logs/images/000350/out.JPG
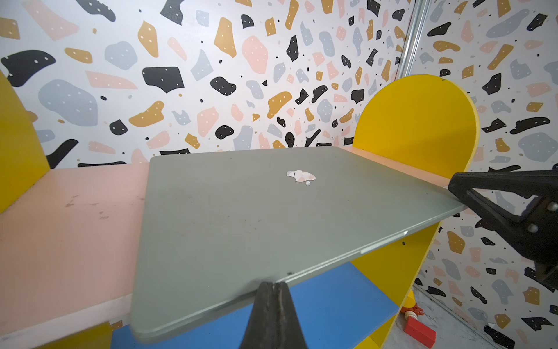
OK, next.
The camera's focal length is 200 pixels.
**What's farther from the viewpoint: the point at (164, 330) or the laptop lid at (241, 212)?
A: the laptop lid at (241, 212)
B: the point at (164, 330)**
A

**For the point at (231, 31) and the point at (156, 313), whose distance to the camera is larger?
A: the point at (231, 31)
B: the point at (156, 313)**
A

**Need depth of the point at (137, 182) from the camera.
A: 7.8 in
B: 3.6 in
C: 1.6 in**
A

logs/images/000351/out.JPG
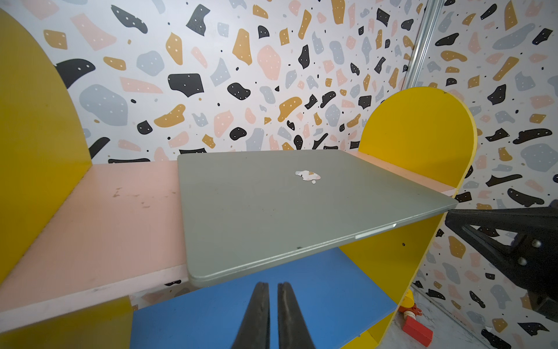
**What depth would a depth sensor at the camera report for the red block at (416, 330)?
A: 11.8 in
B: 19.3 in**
B

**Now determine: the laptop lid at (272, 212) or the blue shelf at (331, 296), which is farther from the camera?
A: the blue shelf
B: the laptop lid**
A

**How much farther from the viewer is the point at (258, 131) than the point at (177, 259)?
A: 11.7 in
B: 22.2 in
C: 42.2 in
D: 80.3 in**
A

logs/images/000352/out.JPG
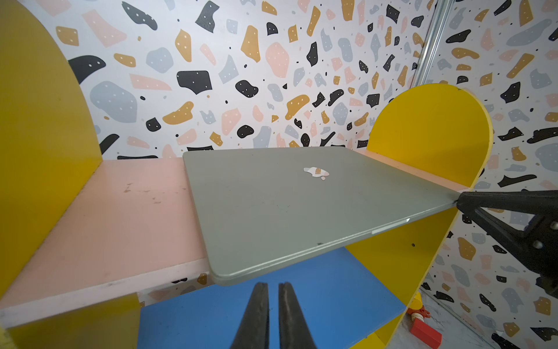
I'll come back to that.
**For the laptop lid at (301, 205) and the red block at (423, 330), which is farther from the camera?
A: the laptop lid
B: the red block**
B

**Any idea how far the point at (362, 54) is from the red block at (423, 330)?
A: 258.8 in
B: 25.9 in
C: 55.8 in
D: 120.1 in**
B

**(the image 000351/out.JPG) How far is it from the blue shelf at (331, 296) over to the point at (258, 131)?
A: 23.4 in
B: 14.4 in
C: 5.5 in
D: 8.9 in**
B

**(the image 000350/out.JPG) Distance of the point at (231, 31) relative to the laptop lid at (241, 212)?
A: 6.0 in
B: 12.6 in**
B

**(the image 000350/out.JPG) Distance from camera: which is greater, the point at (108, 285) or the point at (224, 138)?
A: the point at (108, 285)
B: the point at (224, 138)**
B

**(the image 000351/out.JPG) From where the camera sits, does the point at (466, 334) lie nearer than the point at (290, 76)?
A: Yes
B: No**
B

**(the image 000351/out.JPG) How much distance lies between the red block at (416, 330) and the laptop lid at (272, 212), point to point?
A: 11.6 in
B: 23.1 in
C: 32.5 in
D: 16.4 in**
B

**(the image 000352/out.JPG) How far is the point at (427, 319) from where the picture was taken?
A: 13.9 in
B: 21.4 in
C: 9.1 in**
B

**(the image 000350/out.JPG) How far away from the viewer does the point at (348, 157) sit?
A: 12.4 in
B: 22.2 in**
A

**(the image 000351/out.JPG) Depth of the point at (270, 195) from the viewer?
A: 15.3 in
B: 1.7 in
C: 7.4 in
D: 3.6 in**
C

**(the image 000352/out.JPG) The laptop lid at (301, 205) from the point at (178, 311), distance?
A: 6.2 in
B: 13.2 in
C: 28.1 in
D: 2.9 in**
B

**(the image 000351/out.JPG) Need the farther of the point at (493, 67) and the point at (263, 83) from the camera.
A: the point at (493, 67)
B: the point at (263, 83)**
A

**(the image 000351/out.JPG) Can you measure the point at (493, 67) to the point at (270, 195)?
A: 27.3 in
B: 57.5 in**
A

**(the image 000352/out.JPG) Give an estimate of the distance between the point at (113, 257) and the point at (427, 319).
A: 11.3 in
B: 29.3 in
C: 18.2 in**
B

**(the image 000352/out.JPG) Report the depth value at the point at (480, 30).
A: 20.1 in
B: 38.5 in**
A

